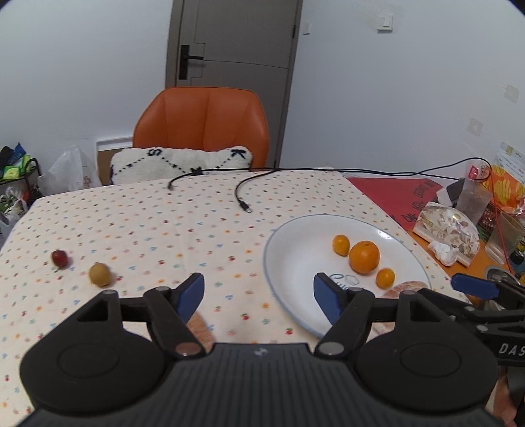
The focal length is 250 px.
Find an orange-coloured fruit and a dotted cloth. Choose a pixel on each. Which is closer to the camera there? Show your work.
Orange-coloured fruit: at (363, 257), depth ≈ 27.5 cm
Dotted cloth: at (154, 236), depth ≈ 31.2 cm
Comparison: 27.5 < 31.2
Closer to the camera: orange-coloured fruit
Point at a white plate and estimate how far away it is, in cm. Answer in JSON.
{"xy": [298, 251], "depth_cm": 29.8}
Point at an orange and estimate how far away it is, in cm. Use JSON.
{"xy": [385, 278], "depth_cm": 25.7}
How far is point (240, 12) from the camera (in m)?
1.158
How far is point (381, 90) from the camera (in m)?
0.883
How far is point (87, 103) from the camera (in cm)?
113.6
